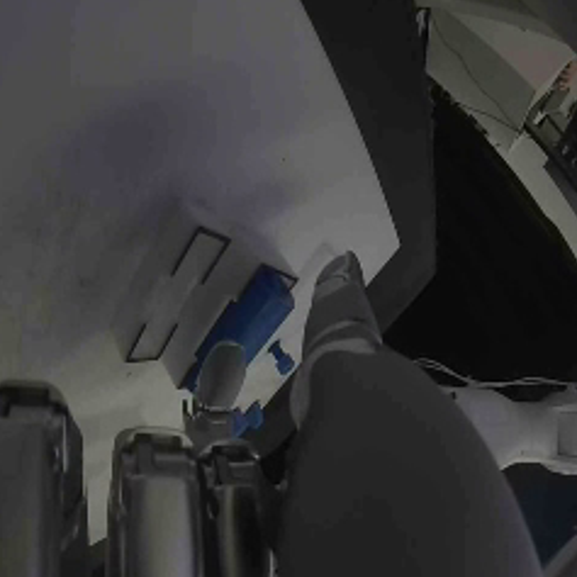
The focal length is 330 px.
### Report the depth value at the spot at pixel x=244, y=144.
1) 31.6 cm
2) 11.9 cm
3) 19.4 cm
2

### What depth would a depth sensor at the camera report for the spot at pixel x=166, y=398?
1) 72.0 cm
2) 19.4 cm
3) 37.4 cm
4) 10.1 cm
2

### At what distance from the camera does the spot at pixel x=144, y=103 appear?
1) 13.5 cm
2) 5.0 cm
3) 8.2 cm
3

### Is the spot at pixel x=390, y=305 at a shallower depth than the spot at pixel x=305, y=254?
1) No
2) Yes
1

### Estimate depth: the spot at pixel x=74, y=171.
1) 3.9 cm
2) 1.9 cm
3) 7.7 cm
4) 15.4 cm
3

### Let me know the depth of the spot at pixel x=356, y=79.
1) 45.7 cm
2) 83.1 cm
3) 25.1 cm
4) 13.8 cm
4

